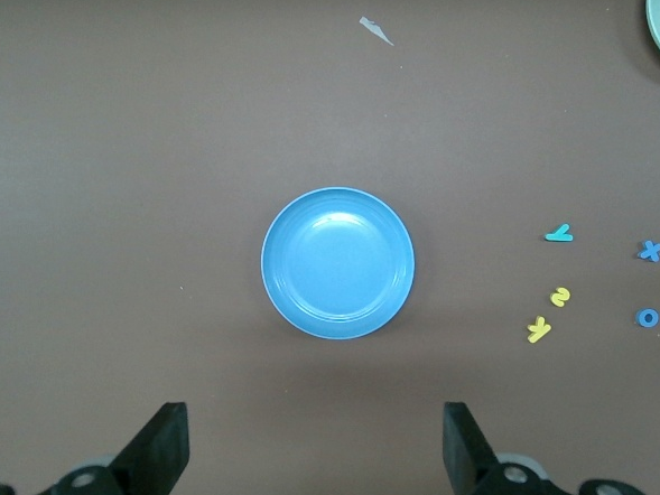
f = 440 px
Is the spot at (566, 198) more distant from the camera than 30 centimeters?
yes
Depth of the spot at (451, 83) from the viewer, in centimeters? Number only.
55.7
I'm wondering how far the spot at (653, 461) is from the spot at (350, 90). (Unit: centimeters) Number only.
64.7
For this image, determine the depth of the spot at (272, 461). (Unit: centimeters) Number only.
60.9
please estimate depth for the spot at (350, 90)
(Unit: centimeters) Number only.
56.7
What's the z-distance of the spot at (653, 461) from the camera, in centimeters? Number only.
57.1
